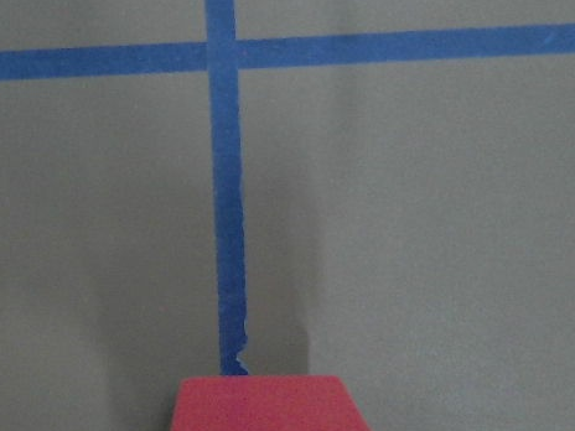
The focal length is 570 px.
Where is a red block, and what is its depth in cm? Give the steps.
Location: (274, 413)
Endpoints: (174, 414), (361, 414)
Apparent span = 361 - 174 = 187 px
True span ≈ 5.0 cm
Distance from the camera = focal length × true span / apparent span = 570 × 5.0 / 187 = 15.2 cm
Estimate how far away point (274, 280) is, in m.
0.199
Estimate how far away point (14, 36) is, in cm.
19.7
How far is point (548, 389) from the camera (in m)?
0.198
